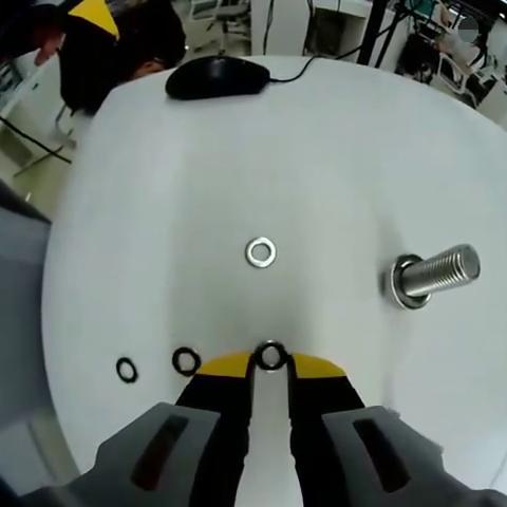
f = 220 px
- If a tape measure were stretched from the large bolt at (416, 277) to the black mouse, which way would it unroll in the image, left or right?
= left
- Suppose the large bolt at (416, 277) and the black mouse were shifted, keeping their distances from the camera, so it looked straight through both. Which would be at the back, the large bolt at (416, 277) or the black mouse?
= the black mouse
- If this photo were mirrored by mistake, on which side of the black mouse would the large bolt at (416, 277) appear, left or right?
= left
